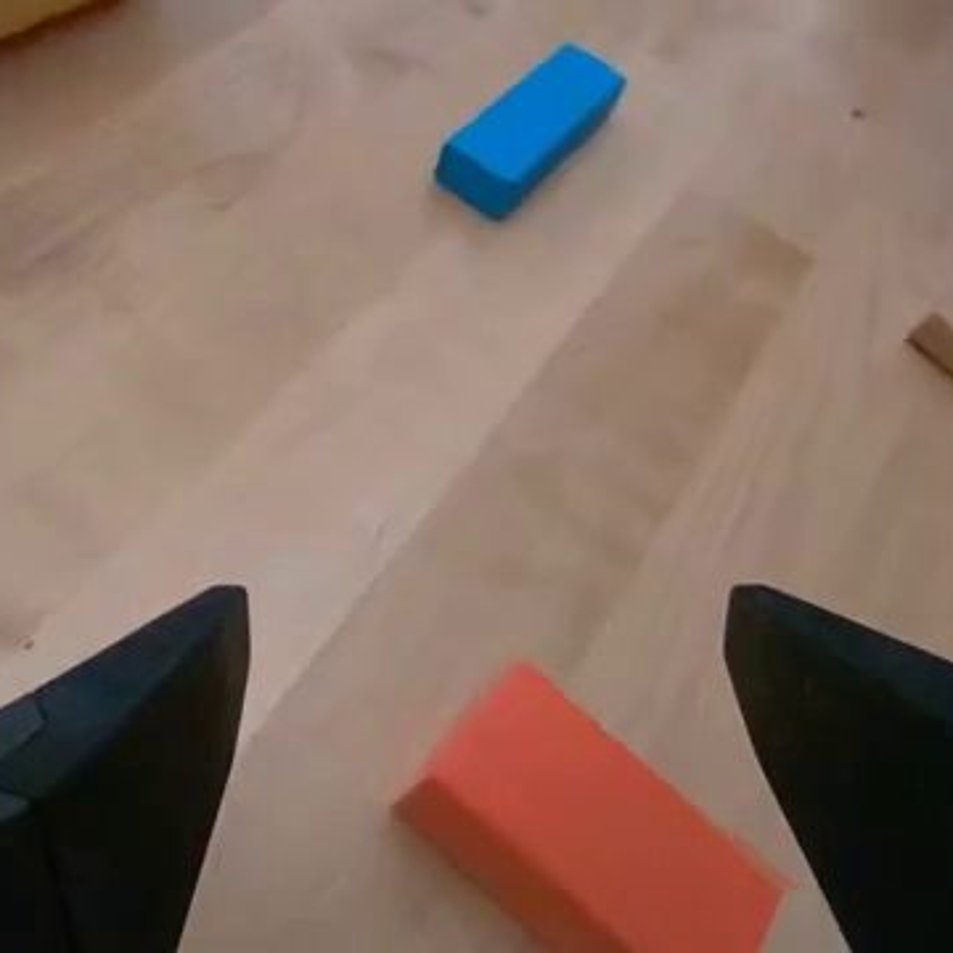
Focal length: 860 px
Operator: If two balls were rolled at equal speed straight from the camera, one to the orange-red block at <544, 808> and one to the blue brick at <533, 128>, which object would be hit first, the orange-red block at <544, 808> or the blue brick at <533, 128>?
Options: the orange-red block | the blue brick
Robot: the orange-red block
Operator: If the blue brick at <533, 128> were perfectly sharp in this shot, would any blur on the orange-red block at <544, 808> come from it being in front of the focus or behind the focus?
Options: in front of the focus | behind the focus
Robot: in front of the focus
